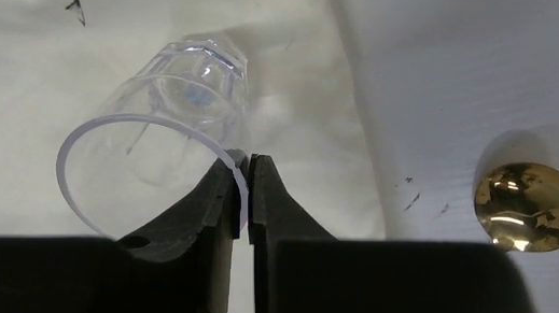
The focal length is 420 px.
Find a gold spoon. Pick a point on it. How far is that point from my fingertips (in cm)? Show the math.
Where the fingertips would meet: at (246, 165), depth ≈ 14.9 cm
Gold spoon: at (531, 208), depth ≈ 16.4 cm
Ahead = object depth - fingertip depth = 16.4 - 14.9 = 1.5 cm
Right of the fingertips ≈ 11.1 cm
Down from the fingertips ≈ 1.9 cm
Distance = sqrt(ahead^2 + right^2 + down^2) = sqrt(1.5^2 + 11.1^2 + 1.9^2) = 11.4 cm
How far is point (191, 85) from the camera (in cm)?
16.7
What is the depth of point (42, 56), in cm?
21.2
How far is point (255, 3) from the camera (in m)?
0.18
